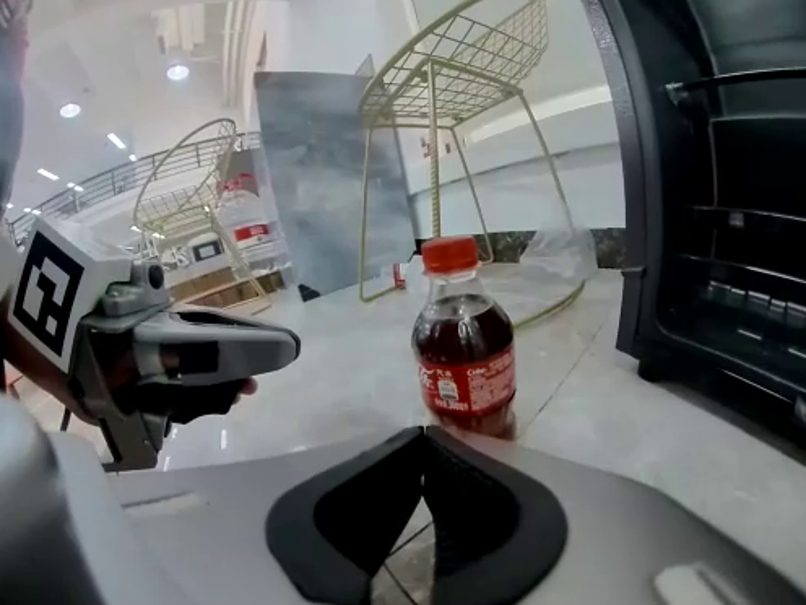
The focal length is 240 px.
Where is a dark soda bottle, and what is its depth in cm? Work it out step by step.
Position in the image: (460, 334)
Endpoints: (413, 337), (512, 337)
Size in pixels = 512 − 413 = 99 px
Actual size ≈ 5.2 cm
Depth = focal length × actual size / size in pixels = 240 × 5.2 / 99 = 12.6 cm
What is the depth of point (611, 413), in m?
0.166
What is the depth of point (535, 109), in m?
0.615
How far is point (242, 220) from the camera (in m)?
0.997
